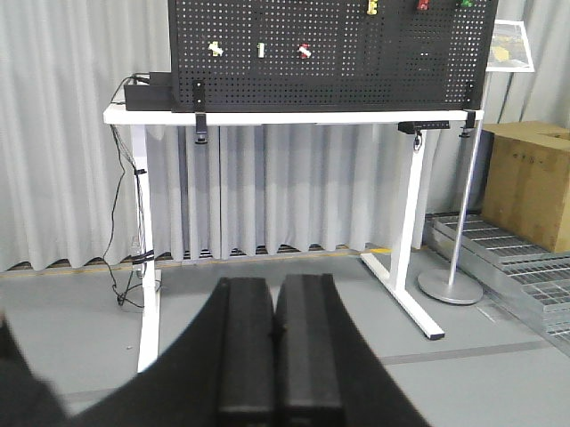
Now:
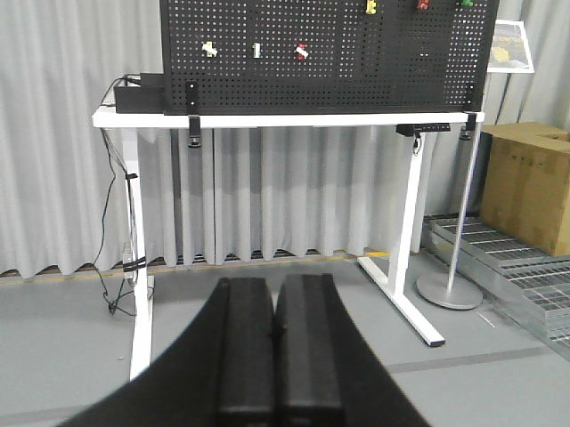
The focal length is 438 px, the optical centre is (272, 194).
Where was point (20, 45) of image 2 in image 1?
[32, 45]
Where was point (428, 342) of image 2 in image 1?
[428, 335]
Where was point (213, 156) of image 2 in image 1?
[219, 153]
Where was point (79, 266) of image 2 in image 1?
[89, 260]
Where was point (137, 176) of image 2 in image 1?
[146, 172]
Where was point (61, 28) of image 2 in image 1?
[72, 28]
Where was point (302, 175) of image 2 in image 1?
[306, 172]
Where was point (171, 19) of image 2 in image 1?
[179, 19]
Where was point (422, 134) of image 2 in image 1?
[423, 132]
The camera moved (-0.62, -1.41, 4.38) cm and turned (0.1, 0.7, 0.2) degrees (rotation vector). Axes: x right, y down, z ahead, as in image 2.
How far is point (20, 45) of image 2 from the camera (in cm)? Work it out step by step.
In image 1: (32, 45)
Lens distortion: small
Corrected for the turn = (32, 45) rotated by (-0.1, -0.7, -0.2) degrees = (25, 46)
Parallax in x = 25 - 20 = 5 px, too small to triangulate
Estimated depth ~ 165.8 cm
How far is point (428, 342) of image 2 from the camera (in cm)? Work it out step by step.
In image 1: (428, 335)
Lens distortion: small
Corrected for the turn = (428, 335) rotated by (-0.1, -0.7, -0.2) degrees = (423, 335)
Parallax in y = 335 - 342 = -7 px, too small to triangulate
Estimated depth ~ 161.8 cm
